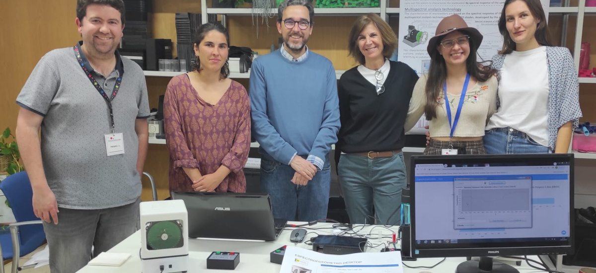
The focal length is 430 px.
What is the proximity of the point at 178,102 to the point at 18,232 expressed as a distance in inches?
44.4

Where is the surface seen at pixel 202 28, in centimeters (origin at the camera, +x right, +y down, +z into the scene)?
(-51, -58, 232)

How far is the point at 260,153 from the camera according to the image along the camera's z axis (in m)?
2.55

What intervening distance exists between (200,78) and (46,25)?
2476 mm

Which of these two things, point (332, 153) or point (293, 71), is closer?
point (293, 71)

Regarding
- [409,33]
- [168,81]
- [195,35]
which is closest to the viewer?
[195,35]

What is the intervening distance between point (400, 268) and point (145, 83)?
5.22 feet

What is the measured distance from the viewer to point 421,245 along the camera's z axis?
1.45 m

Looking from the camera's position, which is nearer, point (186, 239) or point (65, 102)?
point (186, 239)

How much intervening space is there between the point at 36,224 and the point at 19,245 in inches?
12.1

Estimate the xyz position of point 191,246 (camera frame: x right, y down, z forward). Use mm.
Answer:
(-427, 441, 1735)

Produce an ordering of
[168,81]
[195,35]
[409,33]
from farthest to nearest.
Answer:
[168,81]
[409,33]
[195,35]

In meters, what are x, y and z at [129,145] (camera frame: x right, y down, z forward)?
(-0.82, 0.04, 2.11)

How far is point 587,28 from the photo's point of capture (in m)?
3.31

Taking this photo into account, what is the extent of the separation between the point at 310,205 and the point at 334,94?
25.9 inches

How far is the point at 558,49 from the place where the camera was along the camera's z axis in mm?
2250

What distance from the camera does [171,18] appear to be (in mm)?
3793

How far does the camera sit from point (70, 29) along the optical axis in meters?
3.92

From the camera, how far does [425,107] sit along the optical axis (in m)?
2.32

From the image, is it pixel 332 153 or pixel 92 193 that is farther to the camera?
pixel 332 153

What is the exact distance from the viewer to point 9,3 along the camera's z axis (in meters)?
3.96

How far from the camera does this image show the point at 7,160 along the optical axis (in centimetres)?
345

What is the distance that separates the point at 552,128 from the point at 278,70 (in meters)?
1.47
